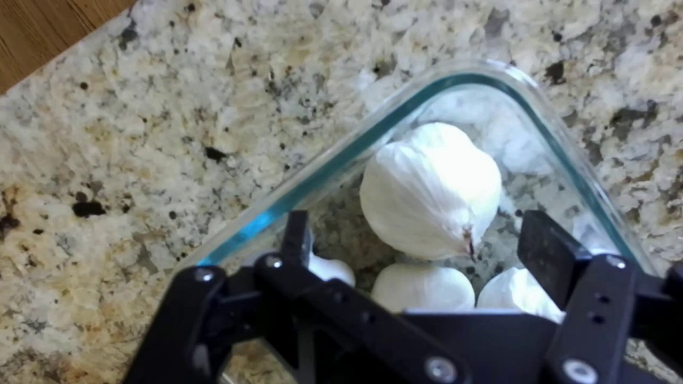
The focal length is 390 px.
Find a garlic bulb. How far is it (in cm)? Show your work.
Position in the image: (430, 185)
Opposite edges: (397, 250), (463, 132)
Apparent size = √((463 - 397)² + (250 - 132)²) = 135 px
Actual size ≈ 5.8 cm
Depth = focal length · actual size / apparent size = 390 · 5.8 / 135 = 16.8 cm
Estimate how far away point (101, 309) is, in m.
0.22
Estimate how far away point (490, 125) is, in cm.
18.9
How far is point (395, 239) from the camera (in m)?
0.17
